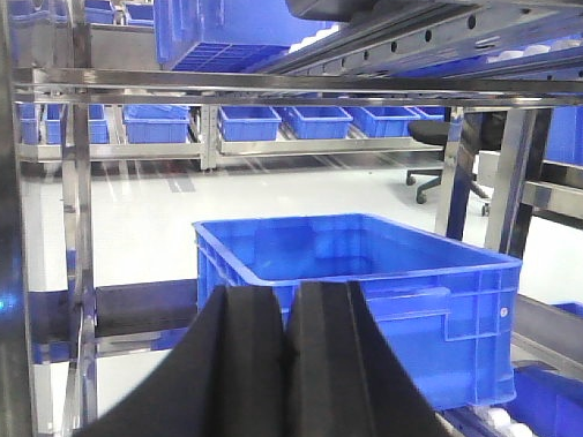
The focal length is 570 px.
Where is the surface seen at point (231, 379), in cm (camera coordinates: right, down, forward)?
(-0.9, 2.6, 9.3)

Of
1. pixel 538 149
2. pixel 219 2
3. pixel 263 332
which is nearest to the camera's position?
pixel 263 332

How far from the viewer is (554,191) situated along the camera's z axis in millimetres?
1040

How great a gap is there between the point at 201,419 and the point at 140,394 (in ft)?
0.036

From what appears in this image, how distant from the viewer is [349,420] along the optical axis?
80mm

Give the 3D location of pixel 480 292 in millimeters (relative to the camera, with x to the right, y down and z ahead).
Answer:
(215, 83, 659)

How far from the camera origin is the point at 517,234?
44.24 inches

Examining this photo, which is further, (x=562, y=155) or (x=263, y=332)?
(x=562, y=155)

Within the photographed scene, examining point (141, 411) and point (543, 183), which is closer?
point (141, 411)

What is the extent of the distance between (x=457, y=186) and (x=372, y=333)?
37.62 inches

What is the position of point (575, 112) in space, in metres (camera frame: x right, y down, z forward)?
(0.549, -0.206, 1.102)

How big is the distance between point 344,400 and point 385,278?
0.527 metres

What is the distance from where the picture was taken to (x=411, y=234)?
2.986 feet

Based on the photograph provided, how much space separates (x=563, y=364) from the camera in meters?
0.887

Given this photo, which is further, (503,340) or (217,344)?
(503,340)

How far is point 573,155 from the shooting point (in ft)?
3.698

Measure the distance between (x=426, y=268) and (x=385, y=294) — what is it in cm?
27.5

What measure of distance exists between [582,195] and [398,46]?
64.8 cm

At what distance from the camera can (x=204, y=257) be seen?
883 millimetres

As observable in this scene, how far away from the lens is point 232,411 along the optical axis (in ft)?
0.284

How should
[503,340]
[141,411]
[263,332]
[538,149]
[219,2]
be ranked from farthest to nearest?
[538,149], [503,340], [219,2], [263,332], [141,411]

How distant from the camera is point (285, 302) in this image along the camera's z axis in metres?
0.649

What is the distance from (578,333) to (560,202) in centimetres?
25.5
